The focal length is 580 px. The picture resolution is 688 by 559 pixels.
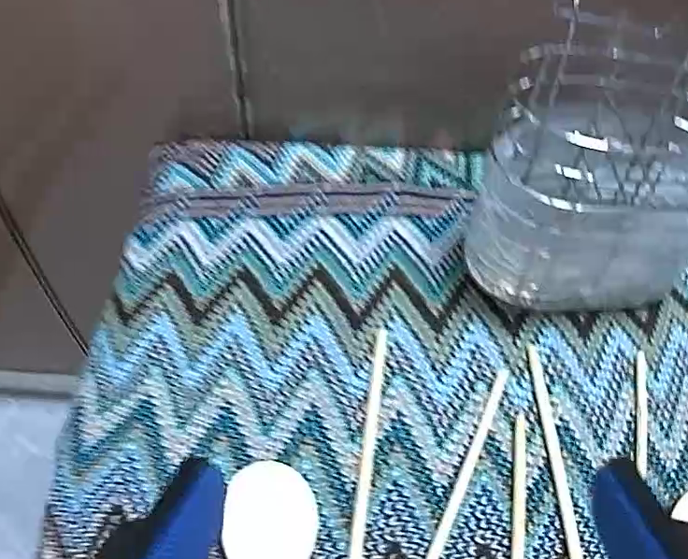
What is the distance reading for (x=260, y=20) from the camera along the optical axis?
1.148ft

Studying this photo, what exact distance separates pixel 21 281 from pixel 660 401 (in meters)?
0.617

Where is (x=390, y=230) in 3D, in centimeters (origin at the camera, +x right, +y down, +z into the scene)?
(2.9, -3.1, 36.3)

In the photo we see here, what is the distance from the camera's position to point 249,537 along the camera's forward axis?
0.235 meters

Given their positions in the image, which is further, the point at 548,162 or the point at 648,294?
the point at 648,294

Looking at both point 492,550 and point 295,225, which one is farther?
point 295,225

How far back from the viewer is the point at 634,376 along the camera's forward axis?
11.61 inches

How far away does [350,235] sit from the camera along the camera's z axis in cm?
36.0

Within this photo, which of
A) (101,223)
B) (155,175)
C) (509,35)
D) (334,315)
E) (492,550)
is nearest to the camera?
(492,550)

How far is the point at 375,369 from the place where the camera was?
29.7 centimetres

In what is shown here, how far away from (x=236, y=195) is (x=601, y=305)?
24.4cm

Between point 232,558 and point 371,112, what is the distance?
0.310m

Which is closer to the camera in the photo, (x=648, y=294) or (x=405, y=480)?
(x=405, y=480)

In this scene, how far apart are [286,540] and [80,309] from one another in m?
0.476

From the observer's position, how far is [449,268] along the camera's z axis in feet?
1.127

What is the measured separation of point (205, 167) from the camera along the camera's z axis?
0.402m

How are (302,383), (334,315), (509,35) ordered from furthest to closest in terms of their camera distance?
(509,35), (334,315), (302,383)

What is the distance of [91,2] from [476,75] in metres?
0.274

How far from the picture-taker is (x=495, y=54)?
1.184 feet

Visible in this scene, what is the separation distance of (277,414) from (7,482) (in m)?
0.701

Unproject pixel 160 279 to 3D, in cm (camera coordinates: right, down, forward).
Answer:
(-11.2, -0.1, 33.8)

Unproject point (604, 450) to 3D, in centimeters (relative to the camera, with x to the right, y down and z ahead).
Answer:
(13.4, 8.9, 26.7)

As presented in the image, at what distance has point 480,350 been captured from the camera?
1.010 ft
